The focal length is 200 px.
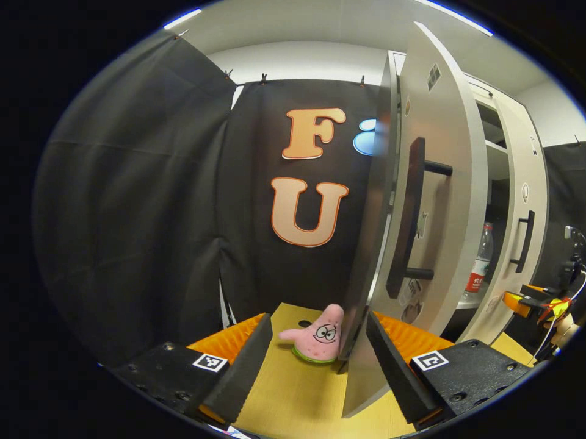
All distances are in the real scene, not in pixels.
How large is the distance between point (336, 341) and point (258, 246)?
525mm

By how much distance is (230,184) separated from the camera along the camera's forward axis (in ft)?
2.477

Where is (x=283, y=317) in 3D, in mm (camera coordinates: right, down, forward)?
(-50, 439, 681)

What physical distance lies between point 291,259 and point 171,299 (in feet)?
1.678

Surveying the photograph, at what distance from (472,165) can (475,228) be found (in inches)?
1.89

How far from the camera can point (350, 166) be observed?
0.700 metres

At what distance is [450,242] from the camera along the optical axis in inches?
4.11

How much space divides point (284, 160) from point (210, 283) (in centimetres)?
63.8

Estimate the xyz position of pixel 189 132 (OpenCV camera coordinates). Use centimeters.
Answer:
(-39.1, -35.4, 57.5)

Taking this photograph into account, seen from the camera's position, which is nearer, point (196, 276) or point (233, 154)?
point (196, 276)

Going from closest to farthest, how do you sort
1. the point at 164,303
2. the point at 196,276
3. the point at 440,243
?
the point at 440,243
the point at 164,303
the point at 196,276

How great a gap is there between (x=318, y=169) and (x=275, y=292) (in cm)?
62.1

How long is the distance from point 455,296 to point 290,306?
80.1cm

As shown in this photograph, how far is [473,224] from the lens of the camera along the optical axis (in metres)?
0.083

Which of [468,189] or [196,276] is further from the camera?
[196,276]

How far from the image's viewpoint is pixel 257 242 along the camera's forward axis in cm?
80.8

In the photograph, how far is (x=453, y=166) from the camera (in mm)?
107

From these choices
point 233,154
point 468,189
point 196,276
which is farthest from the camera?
point 233,154

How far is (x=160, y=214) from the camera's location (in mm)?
507

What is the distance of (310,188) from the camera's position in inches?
29.24

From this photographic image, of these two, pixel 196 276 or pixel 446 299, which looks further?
pixel 196 276

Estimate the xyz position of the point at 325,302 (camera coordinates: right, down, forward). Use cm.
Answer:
(12.8, 40.4, 76.1)

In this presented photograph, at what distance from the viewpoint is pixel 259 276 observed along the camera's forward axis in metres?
0.815
